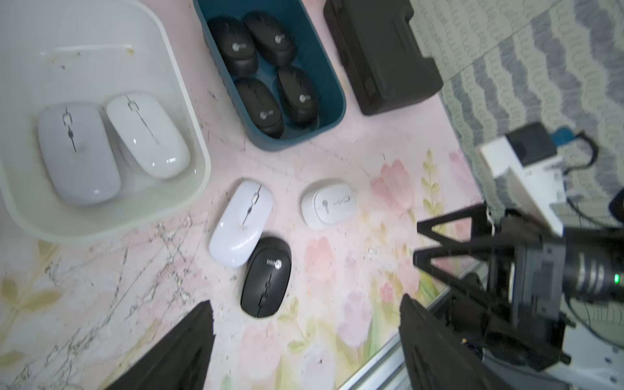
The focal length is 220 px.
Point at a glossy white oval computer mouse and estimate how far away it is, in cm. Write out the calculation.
Pixel: (74, 145)
Edge pixels: (61, 105), (93, 204)
Apparent span = sqrt((93 - 61)**2 + (204 - 105)**2) = 104 px
Physical span ~ 11.1 cm
Depth = focal length * physical span / apparent span = 220 * 11.1 / 104 = 23.5 cm
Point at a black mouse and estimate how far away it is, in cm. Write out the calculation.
Pixel: (269, 263)
Edge pixels: (246, 273), (288, 281)
Apparent span = sqrt((288 - 246)**2 + (281 - 273)**2) = 43 px
Physical span ~ 5.6 cm
Depth = focal length * physical span / apparent span = 220 * 5.6 / 43 = 28.7 cm
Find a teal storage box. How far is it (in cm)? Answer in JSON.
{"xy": [289, 12], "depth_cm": 36.9}
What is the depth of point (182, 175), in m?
0.294
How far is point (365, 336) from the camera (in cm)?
35.2
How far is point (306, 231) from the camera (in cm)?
34.8
